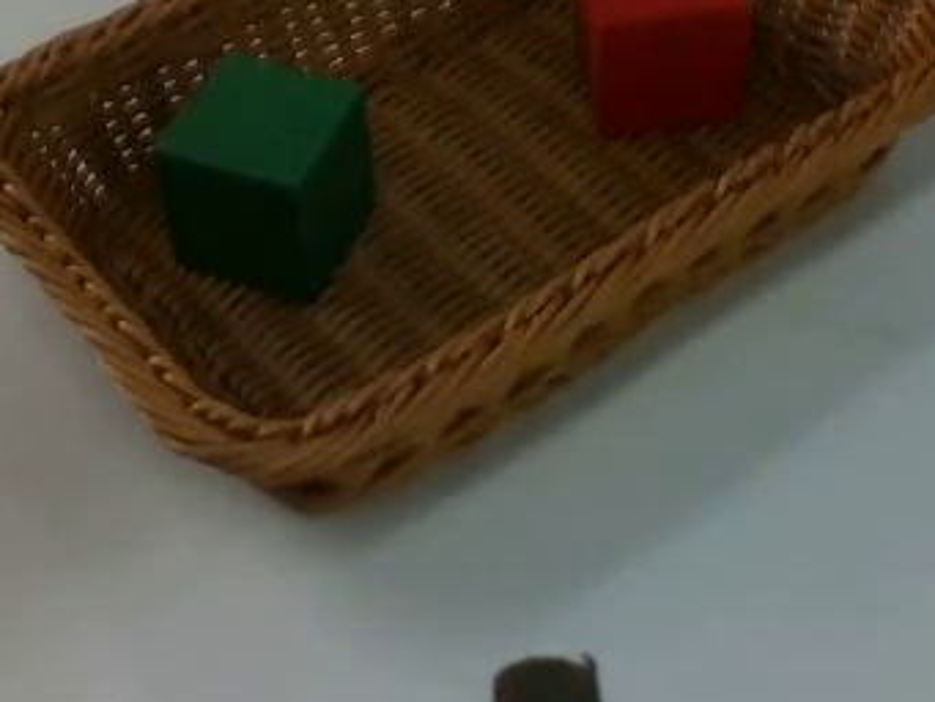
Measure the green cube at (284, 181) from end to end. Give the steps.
Real size ≈ 7.1 cm
Edges: (158, 151), (371, 202)
Size in the image = √((371 - 158)² + (202 - 151)²) = 219 px
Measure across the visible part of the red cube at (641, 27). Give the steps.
Real size ≈ 5.3 cm
Edges: (581, 36), (749, 13)
Size in the image = √((749 - 581)² + (36 - 13)²) = 170 px
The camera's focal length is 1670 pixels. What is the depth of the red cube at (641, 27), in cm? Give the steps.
Depth = focal length · real size / size in the image = 1670 · 5.3 / 170 = 52.1 cm
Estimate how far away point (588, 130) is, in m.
0.568
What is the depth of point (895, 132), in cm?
49.5
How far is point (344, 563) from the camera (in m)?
0.464
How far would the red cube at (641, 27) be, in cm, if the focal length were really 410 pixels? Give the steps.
Depth = focal length · real size / size in the image = 410 · 5.3 / 170 = 12.8 cm
